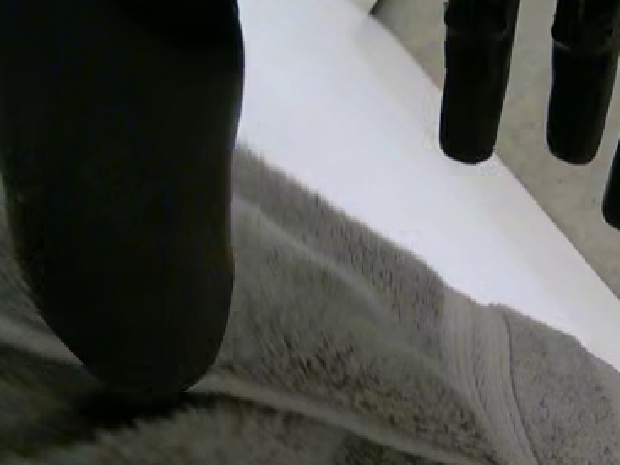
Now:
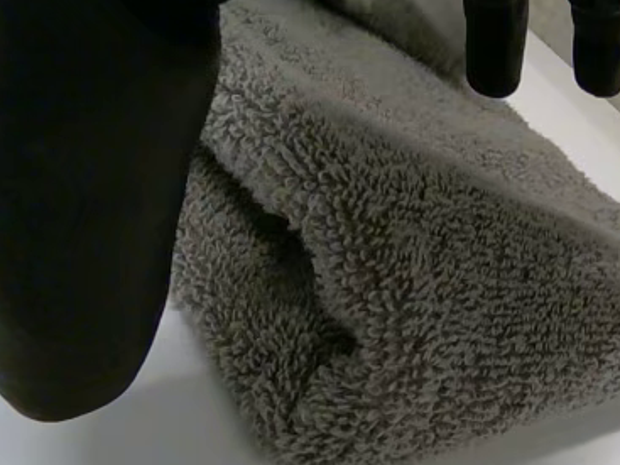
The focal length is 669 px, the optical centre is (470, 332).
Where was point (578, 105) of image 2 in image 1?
[546, 265]
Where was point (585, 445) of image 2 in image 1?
out of view
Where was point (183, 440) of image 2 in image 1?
out of view
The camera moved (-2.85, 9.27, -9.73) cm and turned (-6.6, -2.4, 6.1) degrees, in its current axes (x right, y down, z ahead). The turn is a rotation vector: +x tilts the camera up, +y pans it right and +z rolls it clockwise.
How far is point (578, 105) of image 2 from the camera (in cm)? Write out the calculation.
Same point in image 1: (546, 265)
Lens distortion: small
Without the rotation = (546, 265) rotated by (6.6, 2.4, -6.1) degrees = (564, 176)
Parallax in y = 176 - 105 = 71 px
Pixels from centre = 176 - 332 = -156 px
Depth = (focal length × move down - pixels from centre × move ahead) / parallax = (669 × 9.27 - (-156) × (-9.73)) / 71 = (6201.63 - 1517.88) / 71 = 4683.75 / 71 = 66.0 cm
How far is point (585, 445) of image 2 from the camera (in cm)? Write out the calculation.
Same point in image 1: out of view, so can't triangulate
Estimated depth ≈ 35.3 cm
